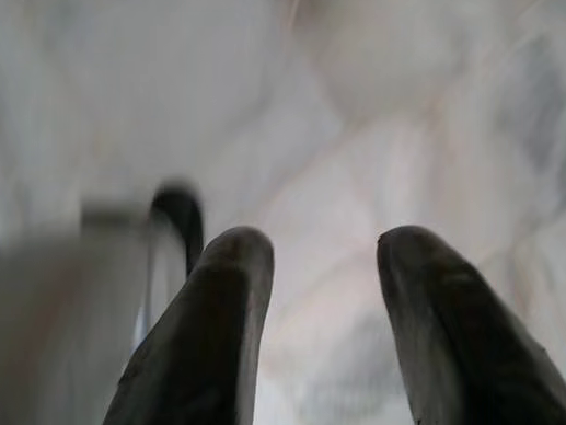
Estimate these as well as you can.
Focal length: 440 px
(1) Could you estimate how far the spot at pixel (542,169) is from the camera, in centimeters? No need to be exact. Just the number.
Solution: 68
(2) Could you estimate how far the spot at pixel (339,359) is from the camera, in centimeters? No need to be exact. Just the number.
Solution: 66
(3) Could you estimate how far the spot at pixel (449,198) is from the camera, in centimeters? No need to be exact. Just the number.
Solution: 66
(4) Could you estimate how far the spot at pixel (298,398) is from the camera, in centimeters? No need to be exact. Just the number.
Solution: 66
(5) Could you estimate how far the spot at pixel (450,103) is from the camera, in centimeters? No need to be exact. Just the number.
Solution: 64
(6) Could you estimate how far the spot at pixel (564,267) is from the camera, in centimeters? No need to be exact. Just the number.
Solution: 70
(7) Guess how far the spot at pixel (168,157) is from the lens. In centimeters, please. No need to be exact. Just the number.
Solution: 61
